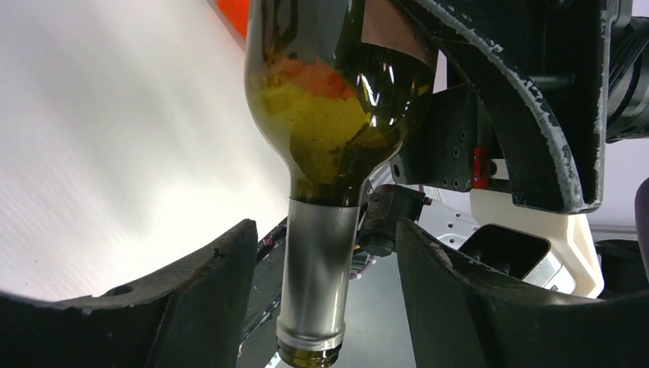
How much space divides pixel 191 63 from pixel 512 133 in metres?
0.360

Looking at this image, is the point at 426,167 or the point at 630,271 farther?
the point at 630,271

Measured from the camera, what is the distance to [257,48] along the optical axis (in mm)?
115

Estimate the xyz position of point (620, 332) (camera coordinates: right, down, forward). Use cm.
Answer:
(3.4, 1.7, 3.8)

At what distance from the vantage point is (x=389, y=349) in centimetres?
60.6

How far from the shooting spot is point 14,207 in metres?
0.261

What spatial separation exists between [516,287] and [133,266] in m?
0.344

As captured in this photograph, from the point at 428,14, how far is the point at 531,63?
0.114 ft

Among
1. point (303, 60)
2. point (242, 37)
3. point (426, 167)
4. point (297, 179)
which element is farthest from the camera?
point (242, 37)

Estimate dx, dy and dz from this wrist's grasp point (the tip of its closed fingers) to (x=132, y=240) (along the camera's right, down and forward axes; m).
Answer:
(-0.190, 0.035, 0.171)

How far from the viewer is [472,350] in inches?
2.75

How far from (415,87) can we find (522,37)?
3.5 centimetres

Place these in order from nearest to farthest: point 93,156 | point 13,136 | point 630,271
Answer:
point 13,136, point 93,156, point 630,271

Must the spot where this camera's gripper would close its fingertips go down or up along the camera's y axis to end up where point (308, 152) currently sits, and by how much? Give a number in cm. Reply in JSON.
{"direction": "up", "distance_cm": 3.0}

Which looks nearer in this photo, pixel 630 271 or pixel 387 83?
pixel 387 83

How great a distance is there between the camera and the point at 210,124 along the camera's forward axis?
381 millimetres

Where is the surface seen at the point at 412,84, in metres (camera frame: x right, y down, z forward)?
(0.029, -0.035, 0.115)

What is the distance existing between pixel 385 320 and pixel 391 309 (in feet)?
0.083

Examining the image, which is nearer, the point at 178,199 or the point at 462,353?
the point at 462,353

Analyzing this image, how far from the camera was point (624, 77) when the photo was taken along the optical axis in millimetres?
132

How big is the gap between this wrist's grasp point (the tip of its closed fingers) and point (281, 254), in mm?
310

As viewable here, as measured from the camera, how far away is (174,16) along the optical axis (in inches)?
14.03

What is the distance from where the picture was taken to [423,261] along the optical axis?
0.104m

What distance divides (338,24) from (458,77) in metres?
0.082

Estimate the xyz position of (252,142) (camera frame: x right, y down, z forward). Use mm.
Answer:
(-98, -53, 422)

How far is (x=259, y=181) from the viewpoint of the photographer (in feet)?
1.403

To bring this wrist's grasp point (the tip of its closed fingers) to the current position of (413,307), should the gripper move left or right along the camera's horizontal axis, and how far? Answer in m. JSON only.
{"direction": "right", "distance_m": 0.032}
